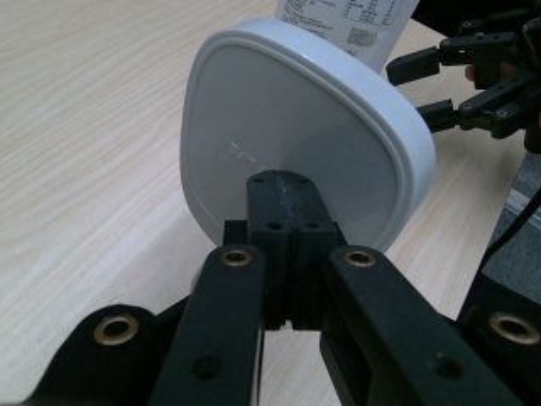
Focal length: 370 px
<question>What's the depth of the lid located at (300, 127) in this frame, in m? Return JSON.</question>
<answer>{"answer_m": 0.10}</answer>
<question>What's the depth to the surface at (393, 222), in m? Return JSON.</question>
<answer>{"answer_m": 0.10}</answer>
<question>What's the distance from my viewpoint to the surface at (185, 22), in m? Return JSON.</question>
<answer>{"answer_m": 0.39}</answer>
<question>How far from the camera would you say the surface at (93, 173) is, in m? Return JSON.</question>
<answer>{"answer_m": 0.27}</answer>
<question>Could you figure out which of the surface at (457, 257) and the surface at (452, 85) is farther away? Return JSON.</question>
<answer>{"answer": "surface at (452, 85)"}</answer>
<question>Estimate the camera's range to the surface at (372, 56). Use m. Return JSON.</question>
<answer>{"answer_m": 0.31}</answer>
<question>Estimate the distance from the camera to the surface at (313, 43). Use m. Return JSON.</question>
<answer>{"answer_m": 0.09}</answer>
